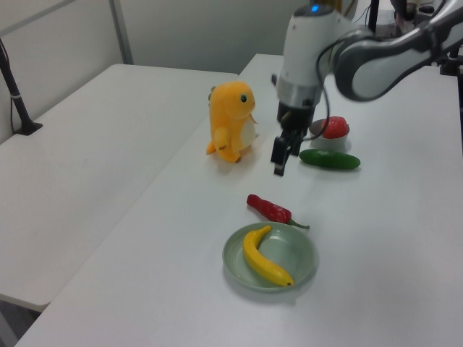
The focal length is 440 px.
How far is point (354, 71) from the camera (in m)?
0.726
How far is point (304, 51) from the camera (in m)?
0.786
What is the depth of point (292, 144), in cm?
91.9
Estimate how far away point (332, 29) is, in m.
0.778
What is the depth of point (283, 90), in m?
0.854
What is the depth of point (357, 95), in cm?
74.9
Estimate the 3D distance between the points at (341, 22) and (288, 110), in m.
0.188
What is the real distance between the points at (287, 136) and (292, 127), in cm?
2.3
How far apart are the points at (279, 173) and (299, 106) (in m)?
0.155
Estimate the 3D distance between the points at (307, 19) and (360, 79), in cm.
14.3
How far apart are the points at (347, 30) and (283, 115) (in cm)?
19.7
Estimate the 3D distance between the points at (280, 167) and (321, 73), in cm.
21.4
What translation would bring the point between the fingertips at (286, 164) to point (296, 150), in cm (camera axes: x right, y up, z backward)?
2.6, 3.2, -2.0
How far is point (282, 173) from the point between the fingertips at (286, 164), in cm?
5.2
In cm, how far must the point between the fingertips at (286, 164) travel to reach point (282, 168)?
5.6
